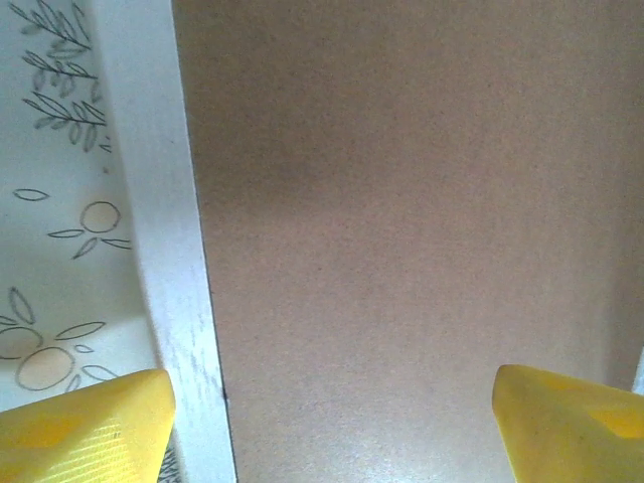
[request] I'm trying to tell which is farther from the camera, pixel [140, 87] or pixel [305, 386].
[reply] pixel [305, 386]
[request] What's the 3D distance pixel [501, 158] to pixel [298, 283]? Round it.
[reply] 10 centimetres
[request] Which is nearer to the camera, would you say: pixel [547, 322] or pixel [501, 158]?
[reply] pixel [501, 158]
